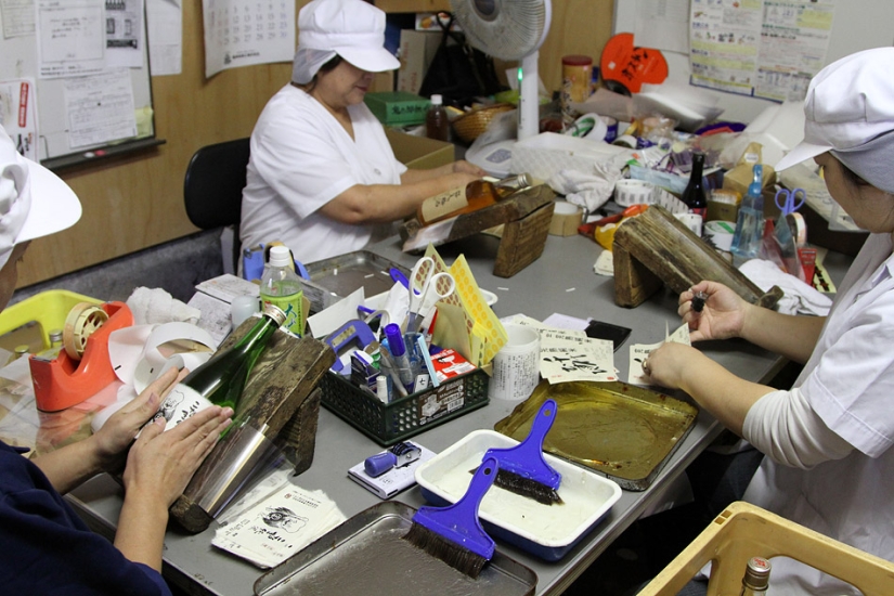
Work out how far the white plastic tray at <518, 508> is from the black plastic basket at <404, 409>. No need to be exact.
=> 23 centimeters
